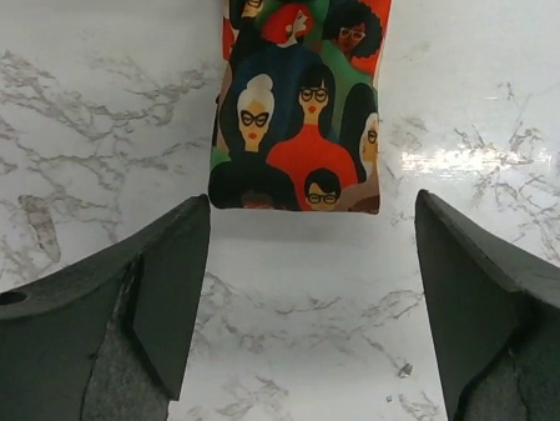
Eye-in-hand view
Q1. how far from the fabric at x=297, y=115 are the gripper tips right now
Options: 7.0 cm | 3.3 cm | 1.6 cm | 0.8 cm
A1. 3.3 cm

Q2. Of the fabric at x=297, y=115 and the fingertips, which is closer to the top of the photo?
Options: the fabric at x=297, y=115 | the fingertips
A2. the fabric at x=297, y=115

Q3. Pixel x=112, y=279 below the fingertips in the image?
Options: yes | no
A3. yes

